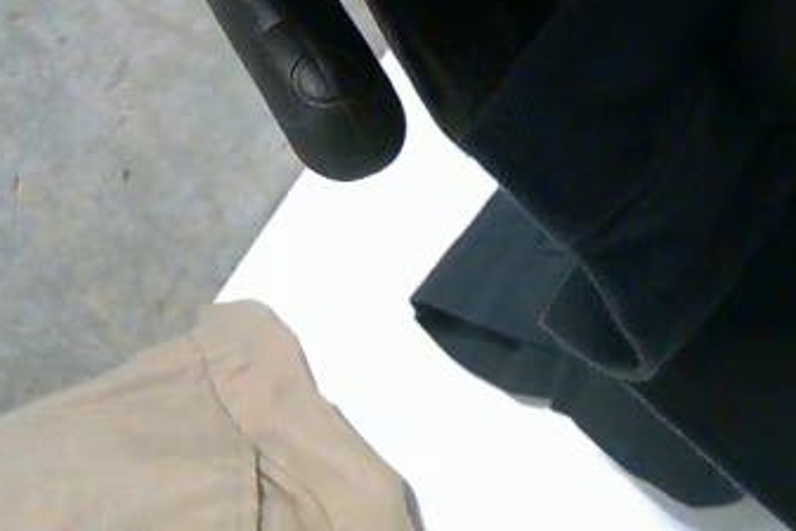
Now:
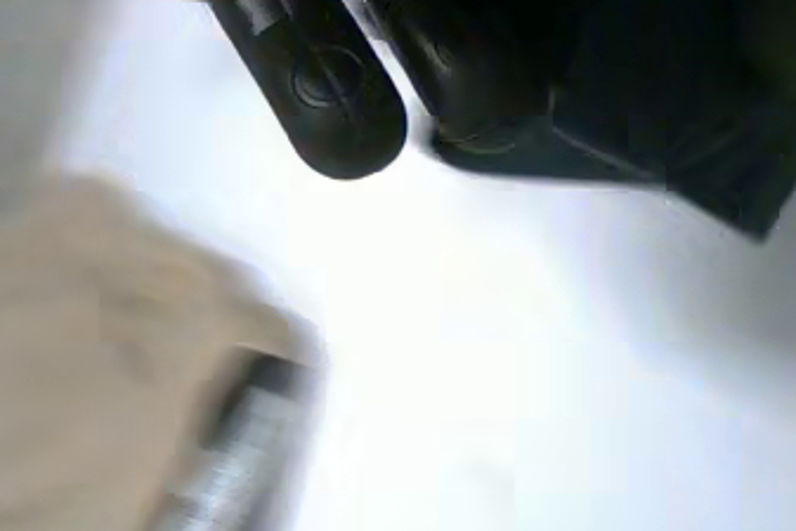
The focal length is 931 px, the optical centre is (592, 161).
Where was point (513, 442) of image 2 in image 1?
out of view
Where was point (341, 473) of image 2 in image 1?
out of view
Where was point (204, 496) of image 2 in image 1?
out of view
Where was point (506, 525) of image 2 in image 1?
out of view
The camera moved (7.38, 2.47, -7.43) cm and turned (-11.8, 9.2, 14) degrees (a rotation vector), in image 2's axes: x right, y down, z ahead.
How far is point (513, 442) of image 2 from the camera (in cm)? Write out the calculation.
Match in image 1: out of view, so can't triangulate
Estimated depth: about 27.6 cm
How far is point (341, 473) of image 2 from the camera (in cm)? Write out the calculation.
Match in image 1: out of view, so can't triangulate
Estimated depth: about 32.8 cm
